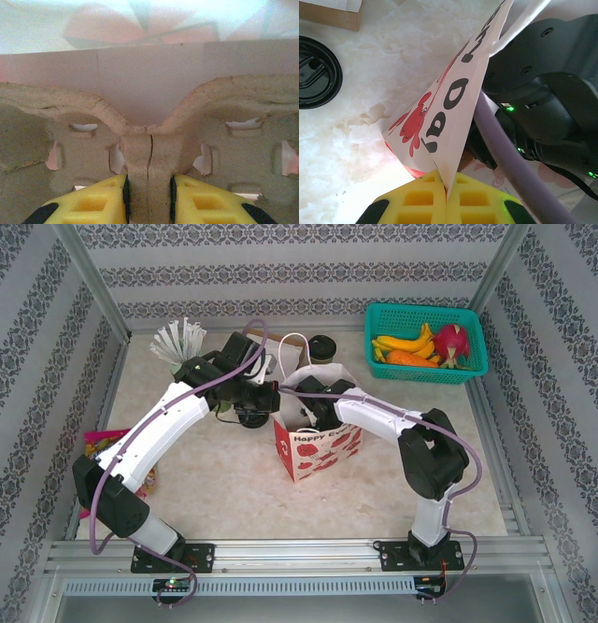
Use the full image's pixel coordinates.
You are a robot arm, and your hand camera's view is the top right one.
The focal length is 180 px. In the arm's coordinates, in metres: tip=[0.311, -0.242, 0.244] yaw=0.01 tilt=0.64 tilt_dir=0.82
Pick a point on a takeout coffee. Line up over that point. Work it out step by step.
Takeout coffee: at (315, 73)
Where the gripper would land: (384, 134)
Offset right in the image ≈ -0.089 m
Offset up in the image ≈ 0.086 m
Image right, in the arm's axes = (cos(yaw), sin(yaw)) = (cos(0.01), sin(0.01)) = (1.000, 0.010)
Image up, in the arm's axes = (-sin(yaw), cos(yaw)) = (-0.010, 1.000)
Move = offset right × image right + offset up × image up = -0.089 × (1.000, 0.010) + 0.086 × (-0.010, 1.000) = (-0.090, 0.085) m
Target = tip + move = (0.311, -0.242) + (-0.090, 0.085) = (0.221, -0.157) m
Length of the move = √((-0.090)² + 0.085²) = 0.124 m
Lined up to begin with (within 0.02 m)? 0.124 ≥ 0.02, so no
